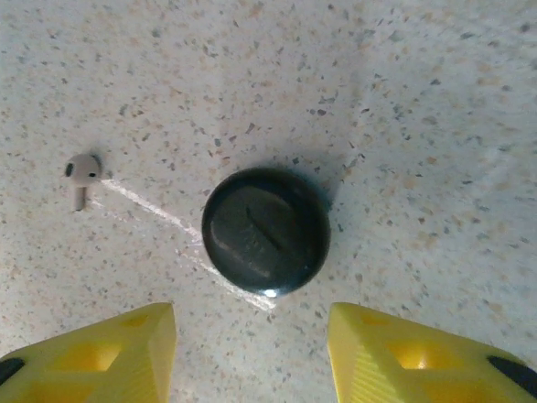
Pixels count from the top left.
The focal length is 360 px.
<question>Say the gripper slides left. Does it end up farther from the pale earbud at <81, 176>?</question>
<answer>No.</answer>
<question>Across the image, toward the black round disc at <266, 230>, which way does the pale earbud at <81, 176> need to go? Left or right?</question>
<answer>Right.</answer>
